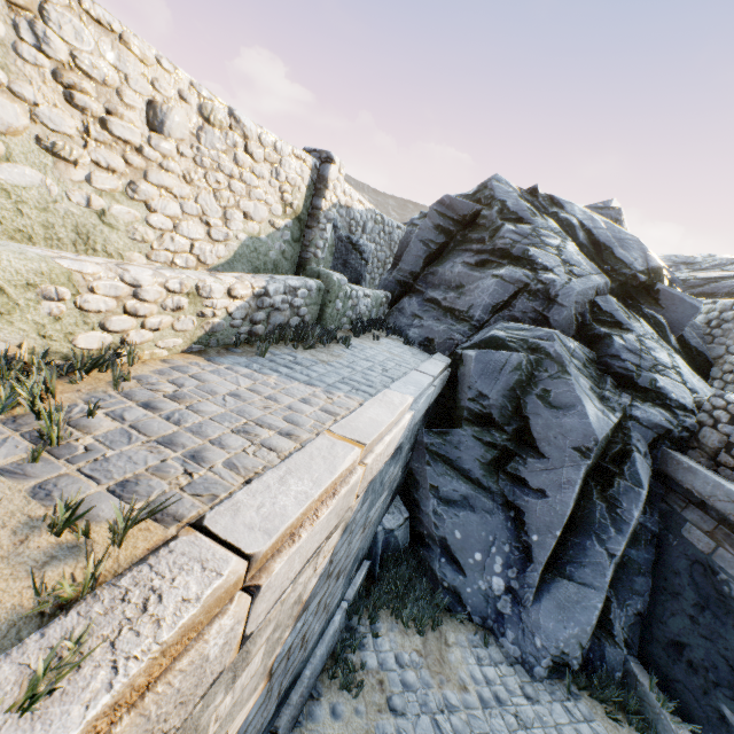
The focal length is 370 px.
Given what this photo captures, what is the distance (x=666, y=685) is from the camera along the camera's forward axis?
5.12 meters

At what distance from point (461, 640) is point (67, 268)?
6659 mm

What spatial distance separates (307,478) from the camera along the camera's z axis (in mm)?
2400

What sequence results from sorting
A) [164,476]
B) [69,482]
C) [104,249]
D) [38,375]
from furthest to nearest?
[104,249], [38,375], [164,476], [69,482]

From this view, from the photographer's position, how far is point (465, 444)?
648 centimetres

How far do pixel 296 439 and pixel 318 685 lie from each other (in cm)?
345

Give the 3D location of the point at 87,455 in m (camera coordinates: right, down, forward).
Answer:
(-1.69, 0.54, 2.22)

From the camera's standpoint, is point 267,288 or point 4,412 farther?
point 267,288

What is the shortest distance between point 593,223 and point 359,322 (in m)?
6.47

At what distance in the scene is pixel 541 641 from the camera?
17.6 ft

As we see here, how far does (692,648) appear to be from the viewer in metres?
5.04

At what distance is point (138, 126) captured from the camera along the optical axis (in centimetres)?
374

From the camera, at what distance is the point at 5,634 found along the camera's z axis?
4.20 feet

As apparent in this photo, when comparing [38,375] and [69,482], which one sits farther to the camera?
[38,375]

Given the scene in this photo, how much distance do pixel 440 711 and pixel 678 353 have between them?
8013mm

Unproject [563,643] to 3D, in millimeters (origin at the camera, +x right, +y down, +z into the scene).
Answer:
(2818, 3968, 5258)

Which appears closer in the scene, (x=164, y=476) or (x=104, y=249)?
(x=164, y=476)

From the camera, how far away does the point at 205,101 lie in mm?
4316

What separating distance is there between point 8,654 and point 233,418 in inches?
81.0

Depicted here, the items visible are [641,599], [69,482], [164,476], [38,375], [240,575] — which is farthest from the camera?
[641,599]

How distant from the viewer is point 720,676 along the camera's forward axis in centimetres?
467

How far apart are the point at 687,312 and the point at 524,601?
683 cm

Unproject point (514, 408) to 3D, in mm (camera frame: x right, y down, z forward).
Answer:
(2643, 751, 6582)
